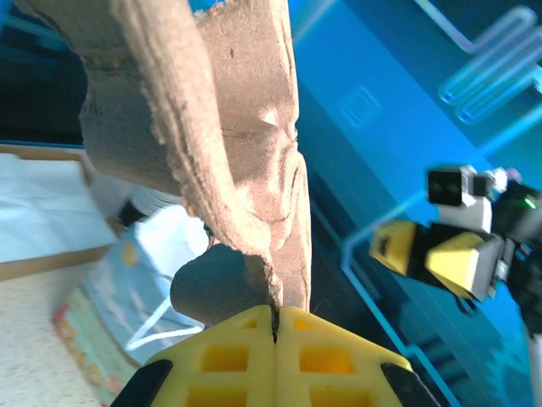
How far away does pixel (109, 234) sit from the point where this was shot (meters)? Reply in plain English. -> Seen from the camera, pixel (109, 234) lies at a depth of 0.589 m.
Please report the distance between the lens and pixel (346, 107). Report lengths in meters. Reply in plain English. -> From the viewpoint of this photo, pixel (346, 107) is 0.787 m away.
How far back from the lens is pixel (494, 382) (meters)? Reply in plain English. -> Pixel (494, 382) lies at roughly 0.697 m from the camera.
Depth comparison between pixel (369, 107) and pixel (87, 121): which is farther? Reply in plain English. -> Comparing pixel (369, 107) with pixel (87, 121), the object at greater depth is pixel (369, 107).
Which is farther out, pixel (528, 61) or pixel (342, 66)? Reply in plain English. -> Between pixel (528, 61) and pixel (342, 66), the one lying at greater depth is pixel (342, 66).
